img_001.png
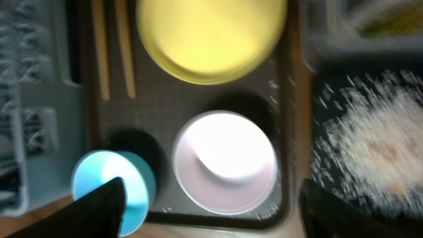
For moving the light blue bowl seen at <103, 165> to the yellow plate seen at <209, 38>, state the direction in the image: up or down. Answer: Up
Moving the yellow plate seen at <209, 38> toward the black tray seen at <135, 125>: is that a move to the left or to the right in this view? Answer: Left
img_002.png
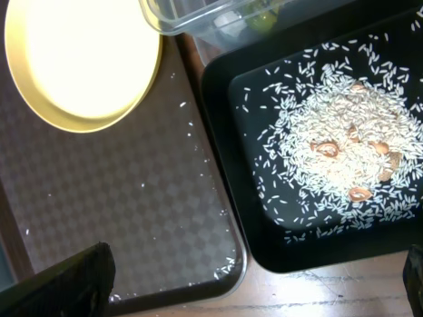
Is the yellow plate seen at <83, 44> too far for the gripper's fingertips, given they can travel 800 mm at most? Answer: No
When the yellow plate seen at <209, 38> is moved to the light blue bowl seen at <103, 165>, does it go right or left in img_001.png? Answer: Left
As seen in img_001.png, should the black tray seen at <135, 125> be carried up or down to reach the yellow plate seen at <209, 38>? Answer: Up
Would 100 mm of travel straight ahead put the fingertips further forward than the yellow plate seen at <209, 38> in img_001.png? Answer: No
